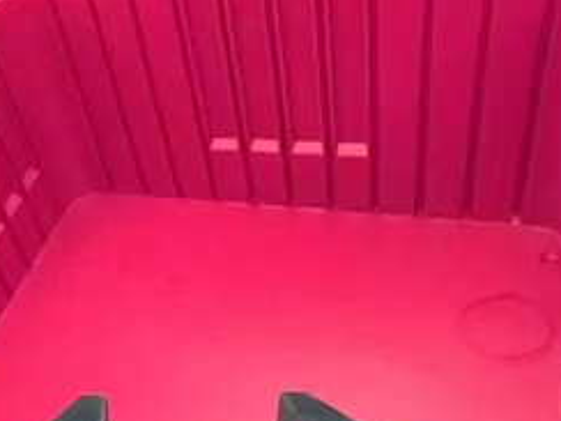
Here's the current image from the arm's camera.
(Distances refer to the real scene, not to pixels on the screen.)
range pixel <449, 369> to pixel <60, 316>	0.270 metres
range pixel <532, 401> to pixel <493, 355>	0.036 metres
range pixel <212, 54> to pixel <60, 123>	0.140 metres
distance from camera to pixel <493, 355>	0.474 metres
camera depth of pixel <212, 54>	0.513 metres
pixel <449, 369> distance from lens	0.470 metres
